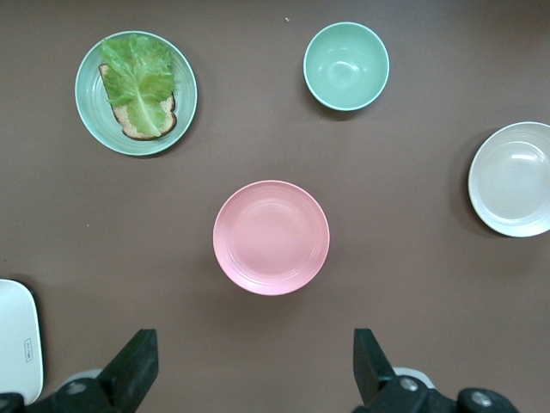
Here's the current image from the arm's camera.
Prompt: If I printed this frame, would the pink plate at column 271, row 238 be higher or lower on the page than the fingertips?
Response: In the frame, the pink plate at column 271, row 238 appears higher than the fingertips.

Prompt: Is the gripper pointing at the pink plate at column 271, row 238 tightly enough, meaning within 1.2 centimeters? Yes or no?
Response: no

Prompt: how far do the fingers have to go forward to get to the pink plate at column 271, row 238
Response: Looks like 424 millimeters.

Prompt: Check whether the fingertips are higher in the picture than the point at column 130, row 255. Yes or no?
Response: No.

